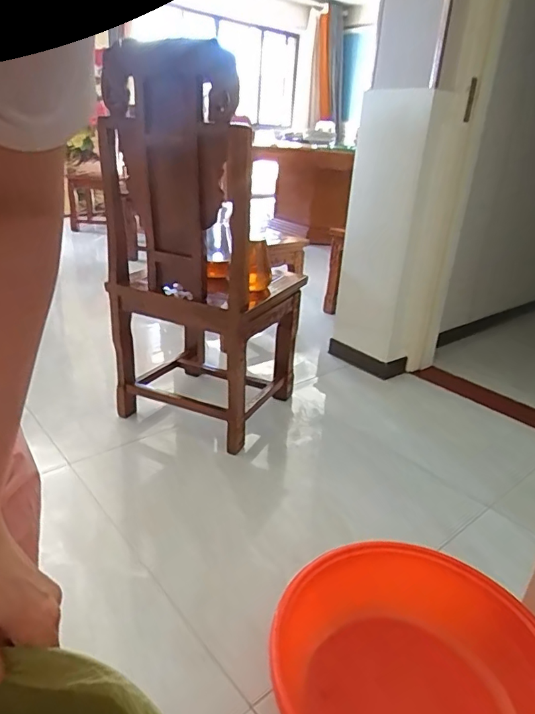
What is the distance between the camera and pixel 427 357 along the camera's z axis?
1.991m

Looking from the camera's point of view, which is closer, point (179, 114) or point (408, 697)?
point (408, 697)

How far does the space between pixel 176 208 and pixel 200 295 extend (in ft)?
0.732

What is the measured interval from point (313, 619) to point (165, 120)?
1.092 m

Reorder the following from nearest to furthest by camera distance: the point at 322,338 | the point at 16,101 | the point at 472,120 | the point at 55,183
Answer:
the point at 16,101 < the point at 55,183 < the point at 472,120 < the point at 322,338

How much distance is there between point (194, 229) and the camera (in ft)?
3.947

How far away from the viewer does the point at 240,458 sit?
4.708 feet

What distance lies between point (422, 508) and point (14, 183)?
128.6 cm

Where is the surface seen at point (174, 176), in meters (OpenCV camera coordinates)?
(-0.221, -0.429, 1.170)

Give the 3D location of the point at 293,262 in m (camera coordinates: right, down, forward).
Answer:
(0.111, -0.399, 2.081)

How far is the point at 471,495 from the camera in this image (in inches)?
54.11

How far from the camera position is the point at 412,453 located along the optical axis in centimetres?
154.7

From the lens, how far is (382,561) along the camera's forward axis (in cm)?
97.7

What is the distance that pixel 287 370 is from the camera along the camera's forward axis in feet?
5.399

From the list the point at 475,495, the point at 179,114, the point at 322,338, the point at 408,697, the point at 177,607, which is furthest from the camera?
the point at 322,338

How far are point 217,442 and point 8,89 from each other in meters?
1.200

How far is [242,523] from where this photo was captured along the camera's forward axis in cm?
121.5

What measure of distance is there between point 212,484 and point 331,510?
12.75 inches

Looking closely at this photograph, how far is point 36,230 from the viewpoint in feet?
1.127

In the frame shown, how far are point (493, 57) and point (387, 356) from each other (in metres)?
1.038

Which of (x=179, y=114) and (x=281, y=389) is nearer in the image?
(x=179, y=114)

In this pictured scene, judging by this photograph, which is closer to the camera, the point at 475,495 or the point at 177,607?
the point at 177,607

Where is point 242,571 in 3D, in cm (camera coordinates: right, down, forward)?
(-5.5, 47.2, 108.2)
